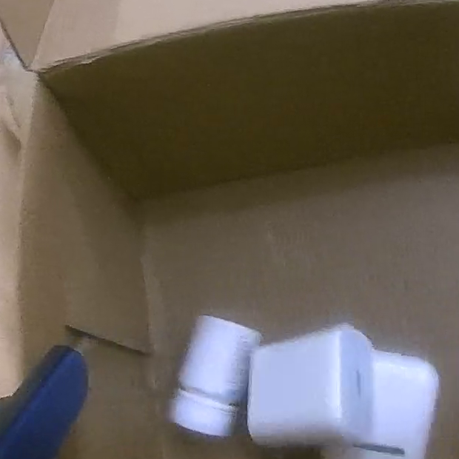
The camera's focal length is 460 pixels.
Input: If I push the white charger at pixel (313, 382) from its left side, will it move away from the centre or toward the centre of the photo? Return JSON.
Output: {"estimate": "away from the centre"}
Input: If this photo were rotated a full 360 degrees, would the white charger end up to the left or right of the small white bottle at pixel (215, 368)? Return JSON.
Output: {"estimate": "right"}
